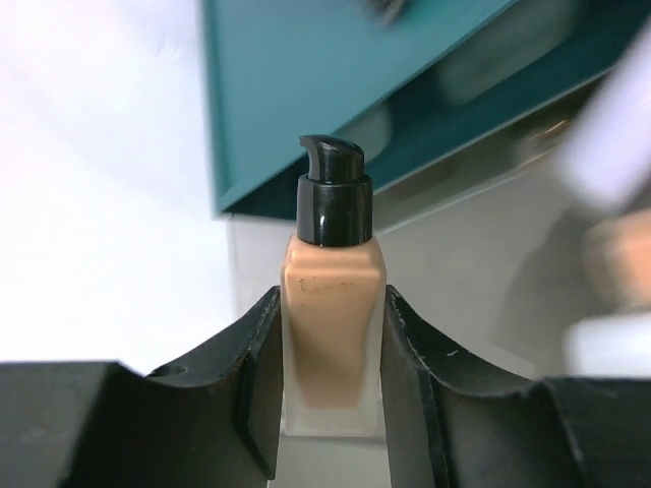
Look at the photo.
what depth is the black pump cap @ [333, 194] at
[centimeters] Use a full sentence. The camera sees the black pump cap @ [333, 194] at a depth of 11.5 centimeters.
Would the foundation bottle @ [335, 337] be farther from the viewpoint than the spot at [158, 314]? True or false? False.
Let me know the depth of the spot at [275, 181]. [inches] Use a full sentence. The distance between the lens and the spot at [275, 181] is 10.9 inches.
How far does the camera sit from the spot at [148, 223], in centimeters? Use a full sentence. In this image, the depth of the spot at [148, 223] is roughly 33.0 centimeters.
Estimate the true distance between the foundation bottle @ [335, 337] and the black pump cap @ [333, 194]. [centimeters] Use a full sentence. Measured in 3D, the distance from the foundation bottle @ [335, 337] to the black pump cap @ [333, 194] is 4.5 centimeters.
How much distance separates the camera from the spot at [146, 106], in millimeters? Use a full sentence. From where the picture was taken, the spot at [146, 106] is about 313 millimeters away.
